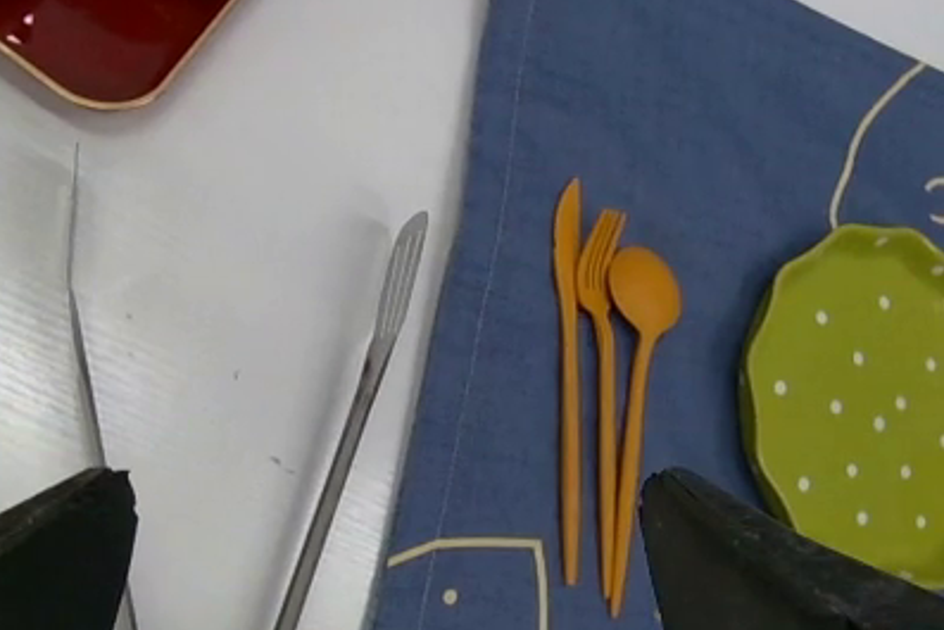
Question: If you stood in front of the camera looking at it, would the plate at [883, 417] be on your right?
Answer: no

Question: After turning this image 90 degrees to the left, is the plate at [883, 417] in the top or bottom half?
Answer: top

